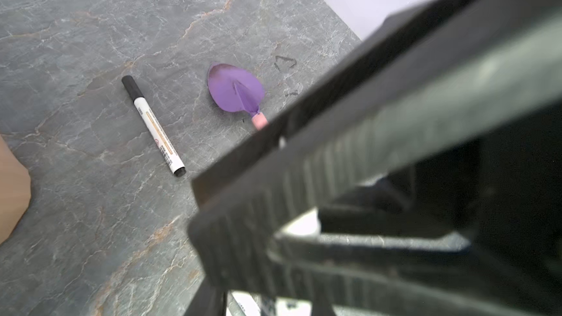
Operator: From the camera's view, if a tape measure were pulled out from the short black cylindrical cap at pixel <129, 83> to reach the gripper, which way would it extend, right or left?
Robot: Right.
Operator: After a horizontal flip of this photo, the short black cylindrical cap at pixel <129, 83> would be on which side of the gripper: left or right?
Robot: Right.
